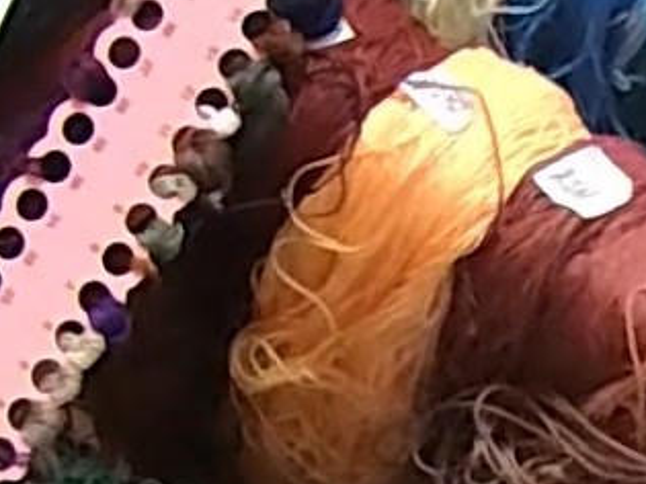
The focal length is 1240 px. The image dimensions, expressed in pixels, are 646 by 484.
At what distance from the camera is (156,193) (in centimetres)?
42.8

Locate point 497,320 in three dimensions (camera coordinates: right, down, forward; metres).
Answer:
(0.058, 0.026, 0.431)

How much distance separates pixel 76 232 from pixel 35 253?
1.6 centimetres

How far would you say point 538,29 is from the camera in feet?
1.908

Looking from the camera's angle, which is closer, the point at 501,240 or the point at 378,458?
the point at 501,240

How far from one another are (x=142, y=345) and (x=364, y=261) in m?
0.200

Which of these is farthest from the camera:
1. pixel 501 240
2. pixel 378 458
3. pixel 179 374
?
pixel 179 374

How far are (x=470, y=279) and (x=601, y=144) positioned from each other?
0.063 meters

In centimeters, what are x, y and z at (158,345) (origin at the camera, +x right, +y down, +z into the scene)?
(-8.0, 5.0, 60.2)

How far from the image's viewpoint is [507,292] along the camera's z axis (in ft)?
1.388

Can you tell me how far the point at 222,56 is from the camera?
429mm

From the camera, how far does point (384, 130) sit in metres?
0.422

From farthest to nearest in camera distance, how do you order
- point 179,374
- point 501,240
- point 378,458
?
point 179,374 > point 378,458 > point 501,240

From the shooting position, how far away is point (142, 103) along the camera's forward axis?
43.1 cm

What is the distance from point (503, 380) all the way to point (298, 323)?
8.0 cm

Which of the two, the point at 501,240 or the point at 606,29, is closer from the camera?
the point at 501,240

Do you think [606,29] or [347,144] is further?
[606,29]

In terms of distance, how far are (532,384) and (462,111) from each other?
0.098 meters

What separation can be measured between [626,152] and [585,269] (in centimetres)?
4.4

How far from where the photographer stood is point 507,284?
422 millimetres

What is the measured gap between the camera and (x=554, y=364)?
0.431 meters

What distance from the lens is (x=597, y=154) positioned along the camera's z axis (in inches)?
16.63

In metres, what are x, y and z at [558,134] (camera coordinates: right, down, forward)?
(0.079, -0.037, 0.429)
